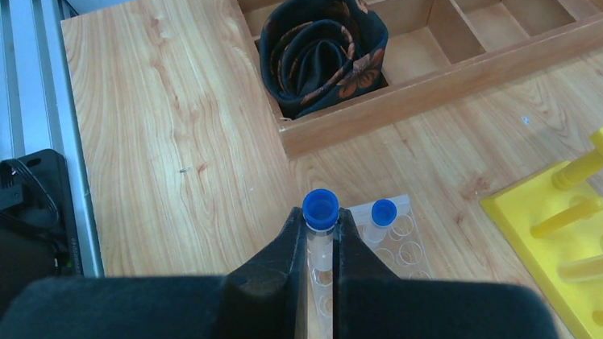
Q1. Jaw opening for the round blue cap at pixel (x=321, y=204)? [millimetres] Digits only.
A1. 12

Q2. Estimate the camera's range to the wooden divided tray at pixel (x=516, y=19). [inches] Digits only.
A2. 13.2

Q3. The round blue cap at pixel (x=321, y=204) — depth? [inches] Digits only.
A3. 4.8

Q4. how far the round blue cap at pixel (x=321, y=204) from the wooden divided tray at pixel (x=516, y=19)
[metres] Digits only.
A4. 0.323

